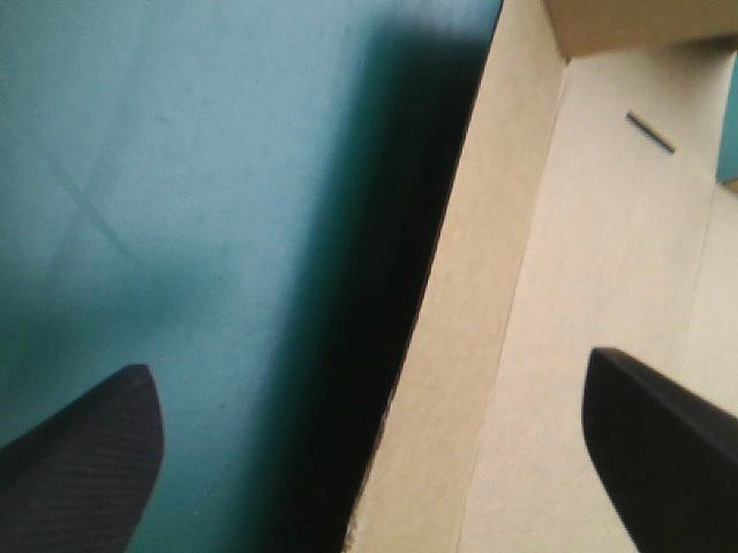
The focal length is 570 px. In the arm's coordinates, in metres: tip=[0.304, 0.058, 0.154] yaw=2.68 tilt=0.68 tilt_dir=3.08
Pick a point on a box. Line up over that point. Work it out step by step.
Box: at (588, 235)
Where the gripper would land: (210, 323)
Gap right in the image ≈ 0.212 m
Gap up in the image ≈ 0.013 m
Image right, in the arm's axes = (cos(yaw), sin(yaw)) = (cos(2.68), sin(2.68)) = (-0.895, 0.445)
Image up, in the arm's axes = (-sin(yaw), cos(yaw)) = (-0.445, -0.895)
Move = gap right · image right + gap up · image up = 0.212 · (-0.895, 0.445) + 0.013 · (-0.445, -0.895) = (-0.196, 0.083) m
Goal = tip + move = (0.304, 0.058) + (-0.196, 0.083) = (0.108, 0.141) m
Length of the move = √((-0.196)² + 0.083²) = 0.213 m
Already lined up (within 0.02 m)? 0.213 ≥ 0.02, so no
